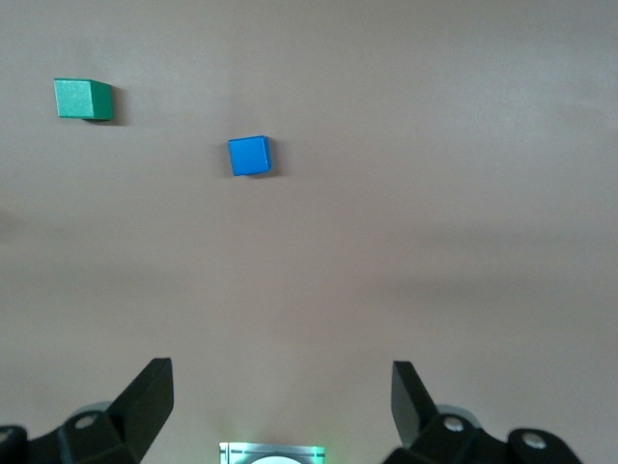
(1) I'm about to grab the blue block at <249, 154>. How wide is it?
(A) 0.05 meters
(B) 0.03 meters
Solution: (A)
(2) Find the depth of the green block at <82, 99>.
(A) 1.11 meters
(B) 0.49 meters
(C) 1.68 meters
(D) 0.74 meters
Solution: (B)
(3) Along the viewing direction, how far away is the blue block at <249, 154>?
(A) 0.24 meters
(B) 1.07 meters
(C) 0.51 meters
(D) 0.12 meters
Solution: (C)
